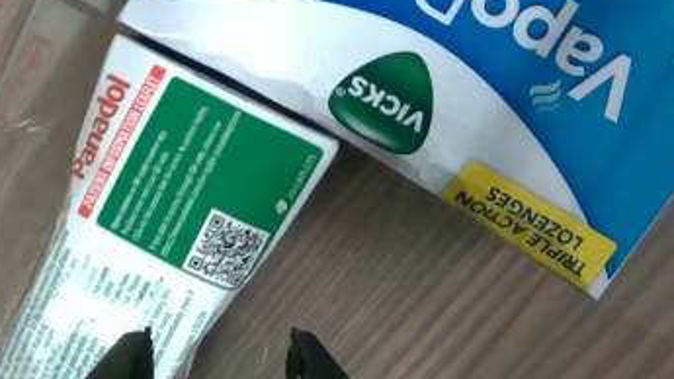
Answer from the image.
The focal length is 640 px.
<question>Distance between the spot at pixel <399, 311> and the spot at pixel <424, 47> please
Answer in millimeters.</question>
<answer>78 millimeters</answer>
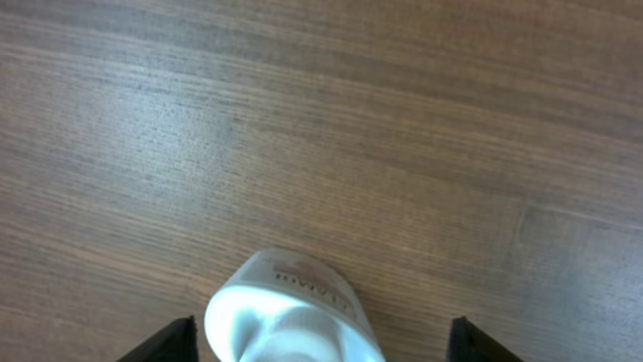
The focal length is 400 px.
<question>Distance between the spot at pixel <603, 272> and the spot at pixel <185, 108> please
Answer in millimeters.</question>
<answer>248 millimeters</answer>
